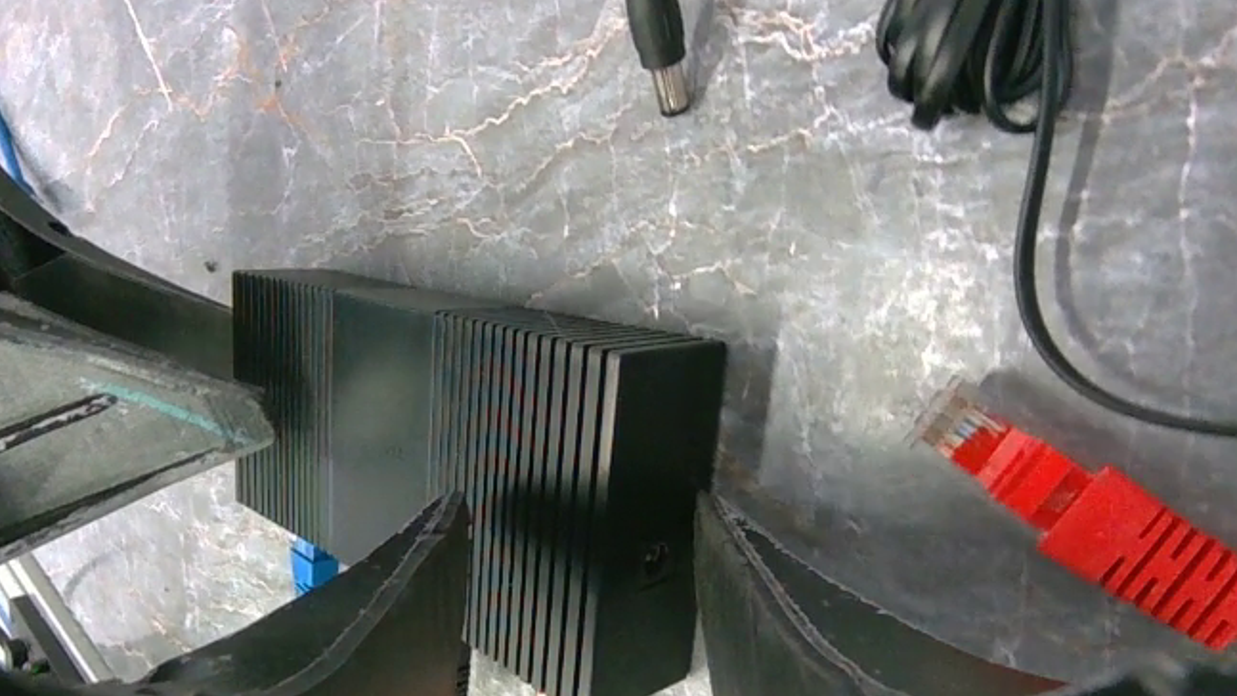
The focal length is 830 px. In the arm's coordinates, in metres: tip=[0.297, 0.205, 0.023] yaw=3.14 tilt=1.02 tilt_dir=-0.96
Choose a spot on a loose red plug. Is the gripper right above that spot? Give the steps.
Loose red plug: at (1085, 509)
Spot straight below the gripper: (582, 510)
Gap right in the picture ≈ 0.078 m
Gap up in the picture ≈ 0.010 m
Picture right, in the arm's axes = (cos(yaw), sin(yaw)) = (cos(3.14), sin(3.14)) = (-1.000, 0.002)
Picture up, in the arm's axes = (-sin(yaw), cos(yaw)) = (-0.002, -1.000)
Move = gap right × picture right + gap up × picture up = 0.078 × (-1.000, 0.002) + 0.010 × (-0.002, -1.000) = (-0.078, -0.010) m
Goal = tip + move = (0.297, 0.205) + (-0.078, -0.010) = (0.219, 0.195) m
Length of the move = √((-0.078)² + (-0.010)²) = 0.079 m
Lined up (within 0.02 m)? 0.079 ≥ 0.02, so no
